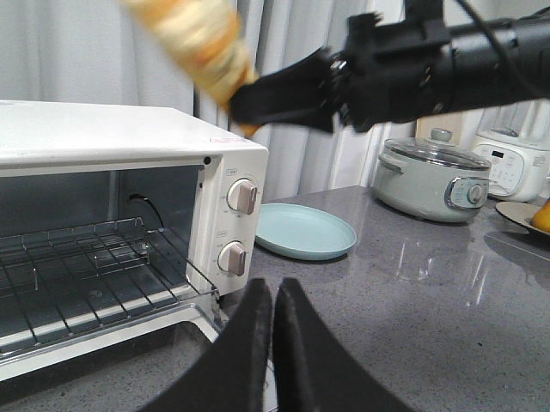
depth from camera for the grey-green cooker pot at pixel 434,176
Measure in cm. Just the number.

84.7

Find the distance between the white appliance at pixel 516,158 and the camera. Measure in cm. Just the number.

108.4

Less than 40 cm between the lens and the bread at pixel 202,39? Return a boolean.

True

